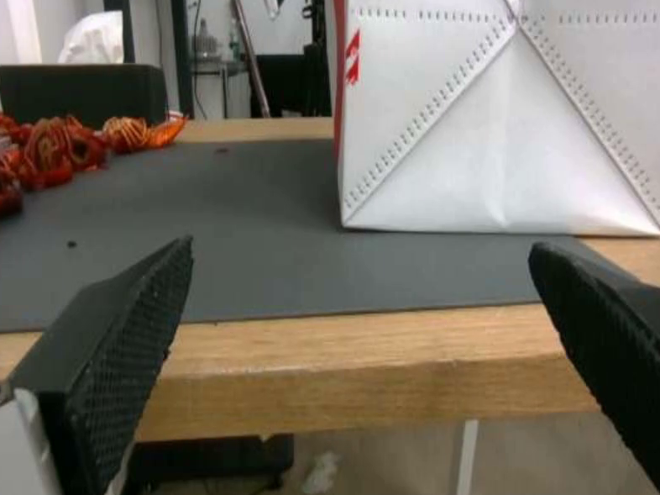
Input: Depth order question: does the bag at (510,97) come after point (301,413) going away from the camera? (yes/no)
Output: Yes.
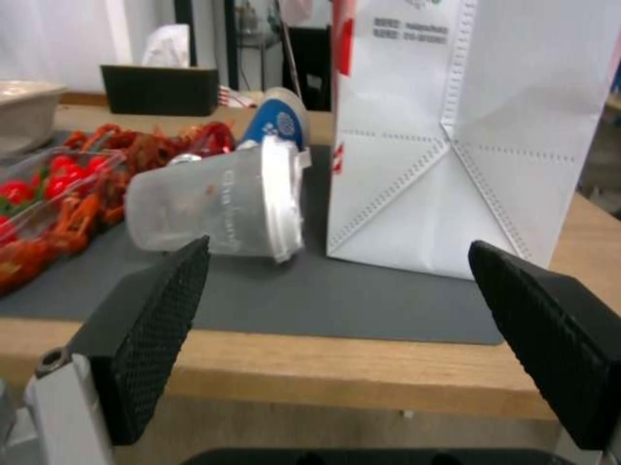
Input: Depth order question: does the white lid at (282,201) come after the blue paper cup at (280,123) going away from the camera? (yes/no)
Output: No.
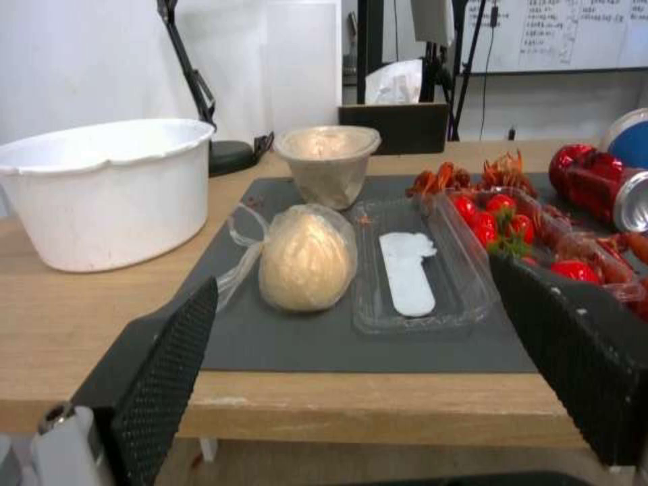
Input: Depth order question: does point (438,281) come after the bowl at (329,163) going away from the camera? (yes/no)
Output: No.
